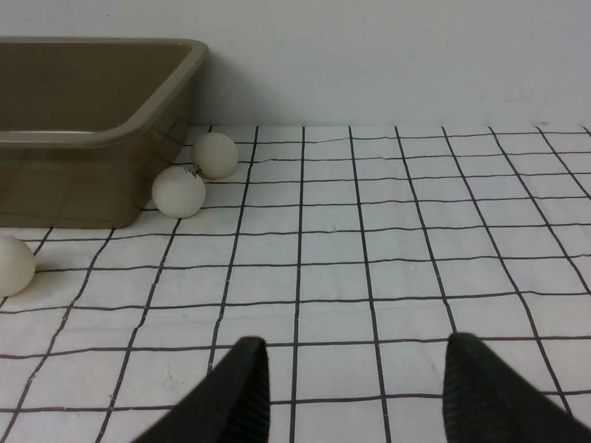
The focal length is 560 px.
Out of the point at <527, 237> and the point at <422, 378>, which one is the farther away?
The point at <527, 237>.

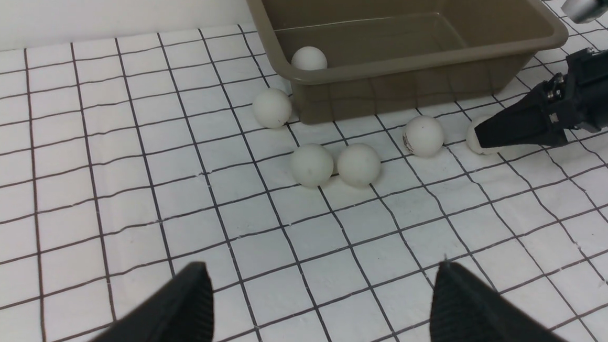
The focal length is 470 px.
Out of the point at <28, 223> and the point at <460, 108>, which one is the farther away?
The point at <460, 108>.

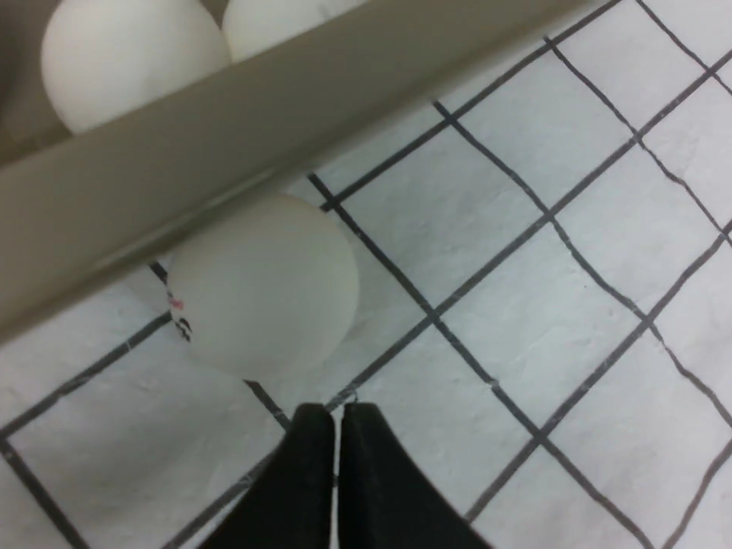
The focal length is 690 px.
Out of the point at <421, 457> and the point at <340, 79>, which one is the farther away?
The point at <421, 457>.

